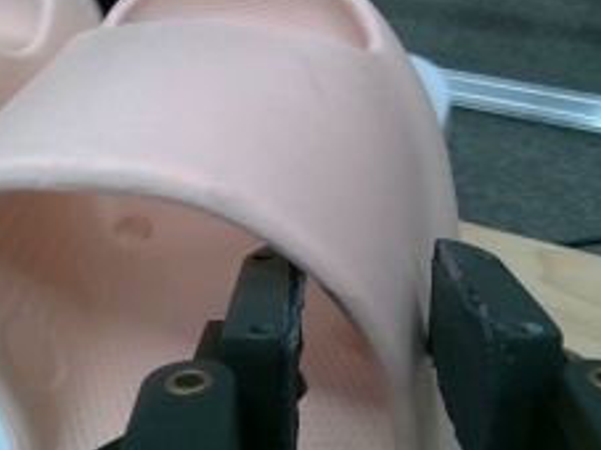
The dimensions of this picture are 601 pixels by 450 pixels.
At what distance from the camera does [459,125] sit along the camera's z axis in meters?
1.191

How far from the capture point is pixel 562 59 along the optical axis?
3.986 ft

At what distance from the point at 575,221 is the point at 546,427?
41.79 inches

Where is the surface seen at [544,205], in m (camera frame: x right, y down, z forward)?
(0.451, -0.036, 1.054)

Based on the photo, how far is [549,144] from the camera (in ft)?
3.675

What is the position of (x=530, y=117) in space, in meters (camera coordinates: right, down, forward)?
(0.465, -0.215, 1.158)

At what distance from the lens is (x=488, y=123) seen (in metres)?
1.176

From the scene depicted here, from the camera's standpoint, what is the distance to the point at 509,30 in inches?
50.66

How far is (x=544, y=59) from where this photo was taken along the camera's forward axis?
1.225 m

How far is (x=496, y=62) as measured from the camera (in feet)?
4.094

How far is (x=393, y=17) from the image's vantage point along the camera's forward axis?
138.6 cm

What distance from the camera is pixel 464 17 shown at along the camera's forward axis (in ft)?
4.386

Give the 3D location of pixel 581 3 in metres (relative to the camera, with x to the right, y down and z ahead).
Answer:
(0.624, -0.490, 1.283)
